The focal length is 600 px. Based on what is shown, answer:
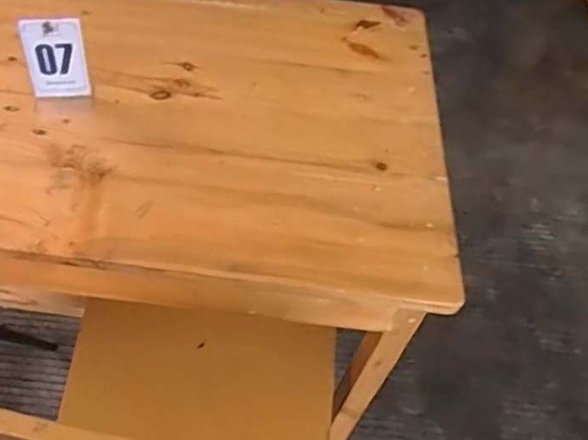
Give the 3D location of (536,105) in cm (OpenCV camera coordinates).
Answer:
(69.0, -32.3, 195.5)

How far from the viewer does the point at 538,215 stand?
1.762m

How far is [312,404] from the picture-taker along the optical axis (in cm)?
94.0

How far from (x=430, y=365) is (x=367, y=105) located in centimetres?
74.5

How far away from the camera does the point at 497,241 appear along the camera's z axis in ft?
5.545

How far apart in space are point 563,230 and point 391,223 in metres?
1.139

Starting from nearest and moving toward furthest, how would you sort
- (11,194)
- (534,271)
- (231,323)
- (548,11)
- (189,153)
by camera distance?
(11,194) → (189,153) → (231,323) → (534,271) → (548,11)

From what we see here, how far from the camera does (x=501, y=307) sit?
5.143ft

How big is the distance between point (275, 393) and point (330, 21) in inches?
23.72

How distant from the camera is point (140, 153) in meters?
0.771

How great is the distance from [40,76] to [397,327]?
57.7 centimetres

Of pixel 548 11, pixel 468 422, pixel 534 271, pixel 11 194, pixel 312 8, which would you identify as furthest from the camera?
pixel 548 11

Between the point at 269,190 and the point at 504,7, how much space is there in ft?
5.529

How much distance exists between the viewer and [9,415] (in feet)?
1.543

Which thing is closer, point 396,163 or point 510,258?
point 396,163

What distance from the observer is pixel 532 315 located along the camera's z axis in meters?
1.568

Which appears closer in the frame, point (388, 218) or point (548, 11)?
point (388, 218)

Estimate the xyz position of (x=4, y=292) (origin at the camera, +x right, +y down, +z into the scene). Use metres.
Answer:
(-0.637, 0.158, 1.214)

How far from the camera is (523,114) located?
6.377 feet

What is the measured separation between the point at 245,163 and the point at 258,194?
0.187ft

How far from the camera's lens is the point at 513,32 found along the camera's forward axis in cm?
218.9

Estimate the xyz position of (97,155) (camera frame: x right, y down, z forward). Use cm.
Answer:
(-25.9, -8.3, 75.7)
